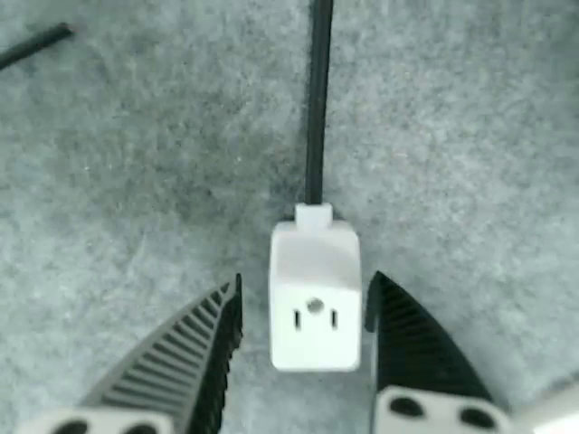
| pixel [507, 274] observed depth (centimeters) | 14.8 |
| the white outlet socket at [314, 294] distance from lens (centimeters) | 12.4 |
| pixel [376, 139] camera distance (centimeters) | 13.3 |
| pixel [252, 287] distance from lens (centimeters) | 15.3 |
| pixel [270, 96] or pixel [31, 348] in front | pixel [270, 96] |
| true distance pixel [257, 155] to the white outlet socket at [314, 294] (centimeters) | 4.9 |
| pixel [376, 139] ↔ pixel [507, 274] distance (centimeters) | 7.0 |
